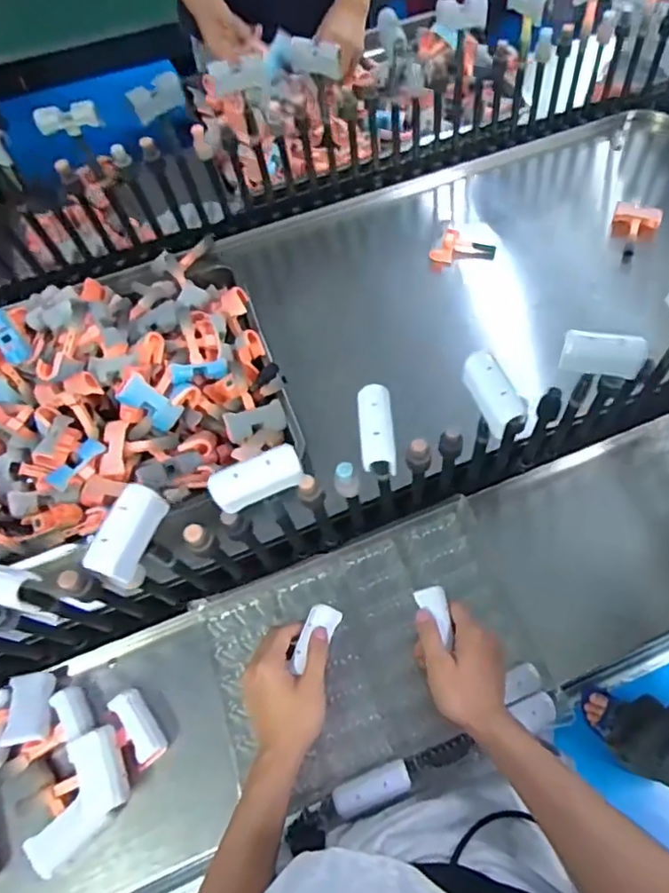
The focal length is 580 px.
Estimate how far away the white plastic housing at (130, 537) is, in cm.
48.7
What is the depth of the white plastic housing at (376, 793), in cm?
57.6
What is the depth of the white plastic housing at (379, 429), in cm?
51.7
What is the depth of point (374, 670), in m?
0.639
